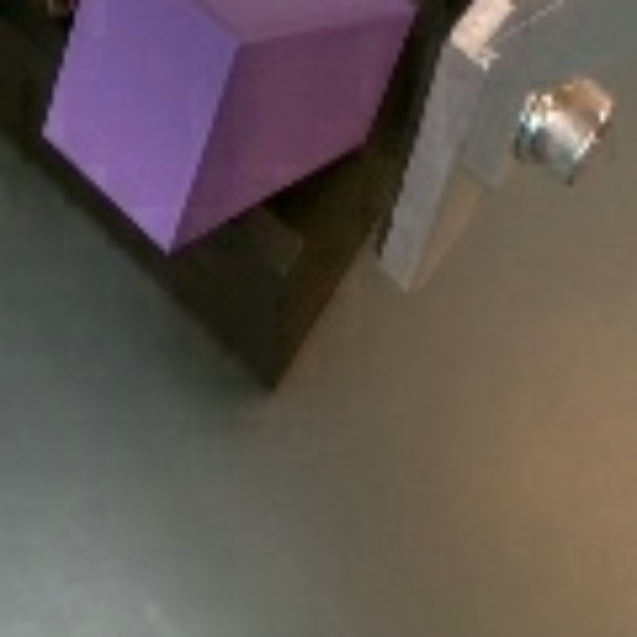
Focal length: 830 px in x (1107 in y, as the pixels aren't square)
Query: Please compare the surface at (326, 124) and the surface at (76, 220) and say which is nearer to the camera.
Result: surface at (326, 124)
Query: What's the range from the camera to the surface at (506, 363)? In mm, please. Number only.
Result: 218
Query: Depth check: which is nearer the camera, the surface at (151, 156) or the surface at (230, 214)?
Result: surface at (151, 156)
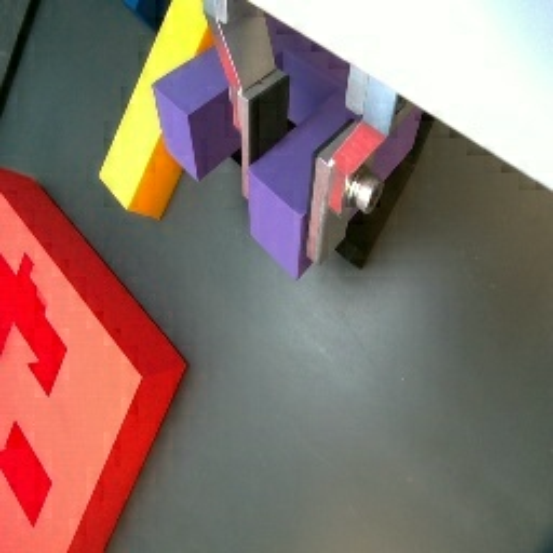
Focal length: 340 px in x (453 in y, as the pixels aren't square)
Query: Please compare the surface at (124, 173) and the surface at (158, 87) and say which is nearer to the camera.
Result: surface at (158, 87)
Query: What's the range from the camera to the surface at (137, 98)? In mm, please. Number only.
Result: 249
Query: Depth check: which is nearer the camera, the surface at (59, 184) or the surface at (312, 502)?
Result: surface at (312, 502)
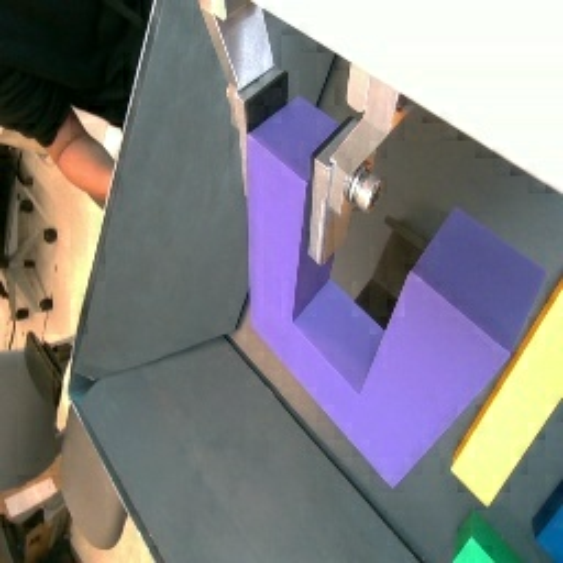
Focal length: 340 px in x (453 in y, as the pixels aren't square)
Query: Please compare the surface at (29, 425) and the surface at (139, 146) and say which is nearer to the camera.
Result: surface at (139, 146)
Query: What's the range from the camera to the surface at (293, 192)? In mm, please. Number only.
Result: 124
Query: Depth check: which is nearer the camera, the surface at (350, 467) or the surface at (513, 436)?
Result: surface at (513, 436)
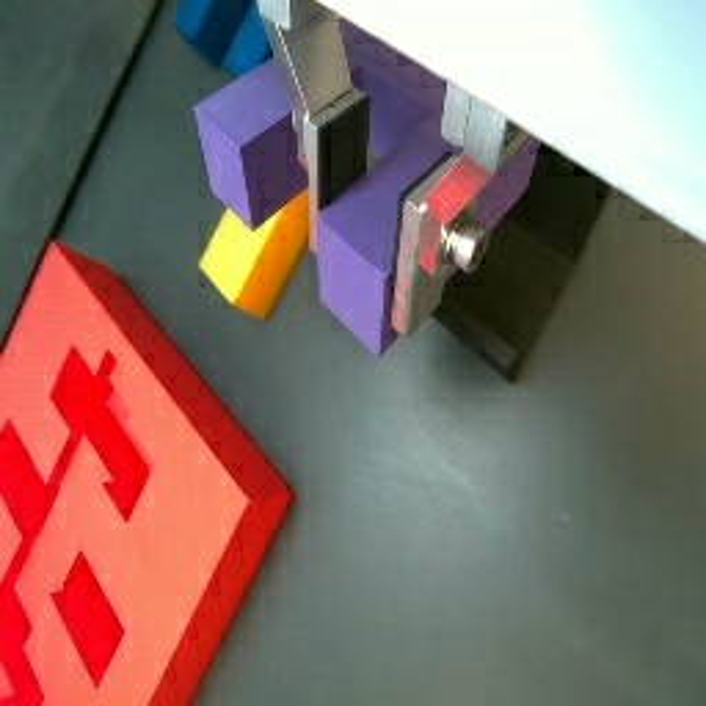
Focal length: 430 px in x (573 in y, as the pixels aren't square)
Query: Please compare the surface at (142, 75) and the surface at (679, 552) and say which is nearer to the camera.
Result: surface at (679, 552)
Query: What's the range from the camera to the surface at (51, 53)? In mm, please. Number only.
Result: 369
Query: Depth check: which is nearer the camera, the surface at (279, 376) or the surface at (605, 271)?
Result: surface at (605, 271)
